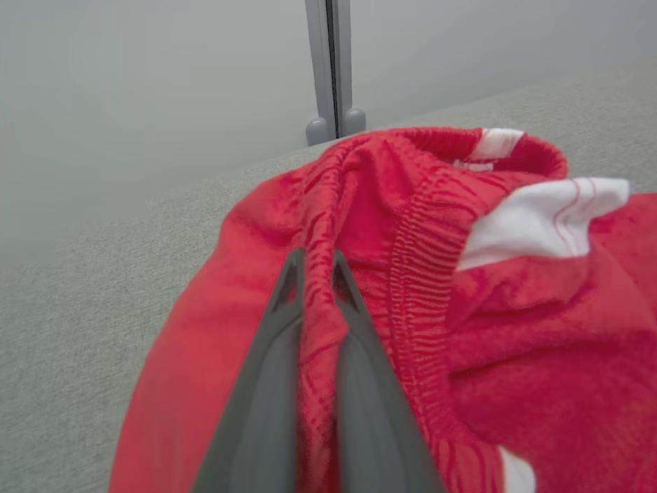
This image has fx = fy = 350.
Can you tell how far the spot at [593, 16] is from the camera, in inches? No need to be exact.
~24 in

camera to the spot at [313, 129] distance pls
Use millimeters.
~588 mm

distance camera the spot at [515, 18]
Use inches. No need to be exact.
~23 in

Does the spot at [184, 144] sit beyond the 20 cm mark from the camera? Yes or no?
Yes

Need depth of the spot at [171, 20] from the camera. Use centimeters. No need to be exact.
~43 cm

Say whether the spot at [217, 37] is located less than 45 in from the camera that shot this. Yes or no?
Yes

